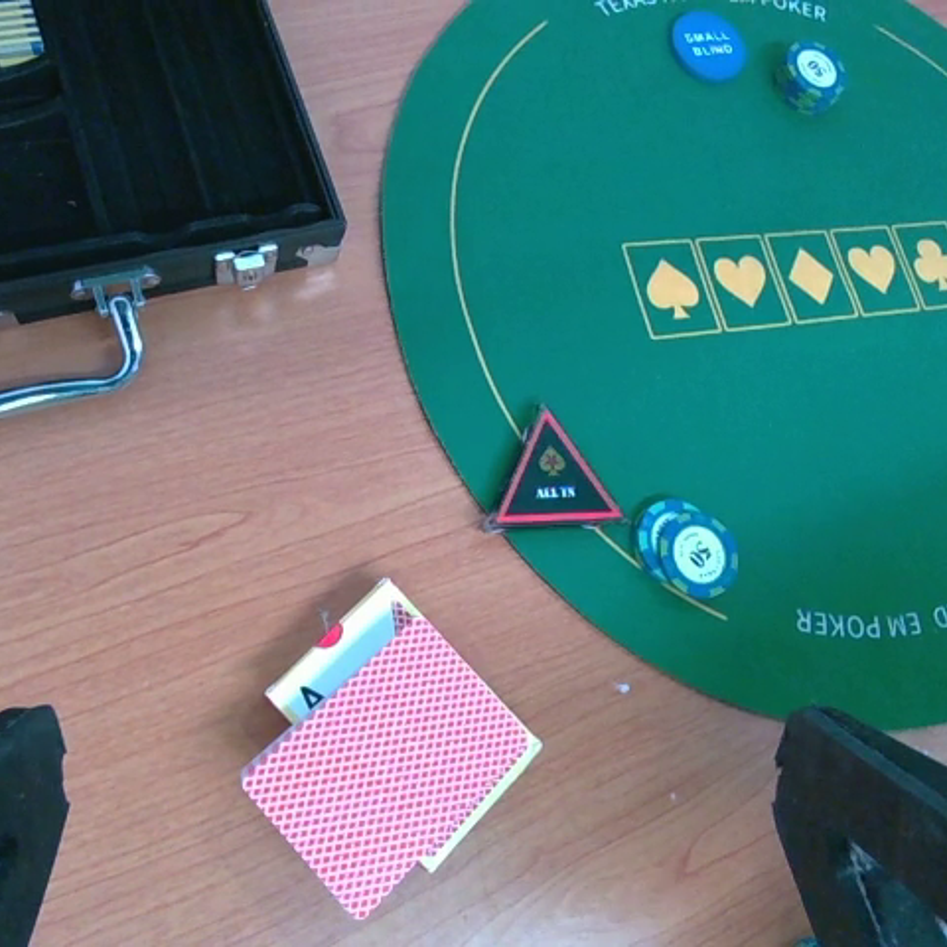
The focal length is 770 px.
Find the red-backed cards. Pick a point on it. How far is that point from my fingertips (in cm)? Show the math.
Where the fingertips would meet: at (420, 755), depth ≈ 9.5 cm
Red-backed cards: at (383, 770), depth ≈ 28.0 cm
Forward = object depth - fingertip depth = 28.0 - 9.5 = 18.5 cm
Right of the fingertips ≈ -1.2 cm
Down from the fingertips ≈ 7.2 cm
Total distance = √(forward² + right² + down²) = √(18.5² + (-1.2)² + 7.2²) = 19.9 cm
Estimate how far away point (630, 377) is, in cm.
38.4
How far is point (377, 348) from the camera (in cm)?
36.1
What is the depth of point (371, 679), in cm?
28.7
